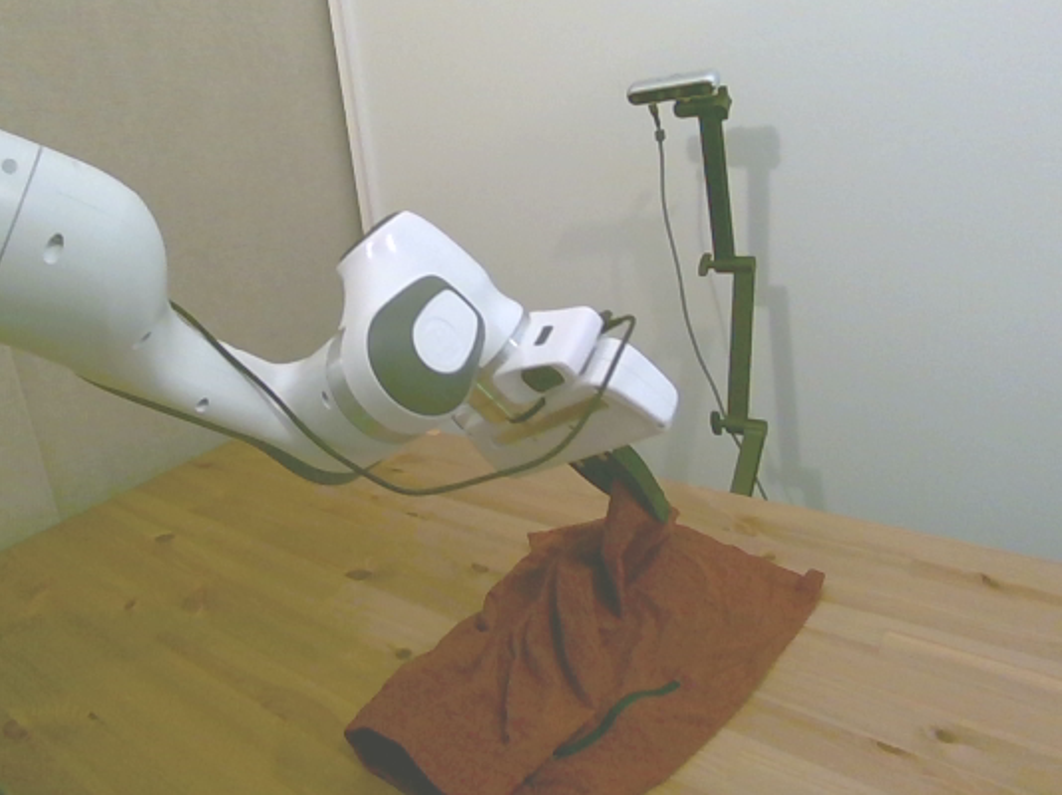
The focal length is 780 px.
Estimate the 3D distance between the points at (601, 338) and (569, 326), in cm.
2.5
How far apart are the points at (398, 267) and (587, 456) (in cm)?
23.3
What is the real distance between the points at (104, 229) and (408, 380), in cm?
20.2
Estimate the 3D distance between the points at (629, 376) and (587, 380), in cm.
3.1
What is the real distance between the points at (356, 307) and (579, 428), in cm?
20.7
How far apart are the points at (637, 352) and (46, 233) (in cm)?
40.0
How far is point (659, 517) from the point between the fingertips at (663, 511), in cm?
1.3
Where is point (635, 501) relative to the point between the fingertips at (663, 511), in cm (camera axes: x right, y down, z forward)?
-2.7, -1.1, -1.0
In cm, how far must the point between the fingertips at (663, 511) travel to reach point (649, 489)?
3.4
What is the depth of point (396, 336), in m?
0.506
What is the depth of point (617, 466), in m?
0.637
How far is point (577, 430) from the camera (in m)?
0.618
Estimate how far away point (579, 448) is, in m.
0.632
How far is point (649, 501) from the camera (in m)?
0.650
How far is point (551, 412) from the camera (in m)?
0.622
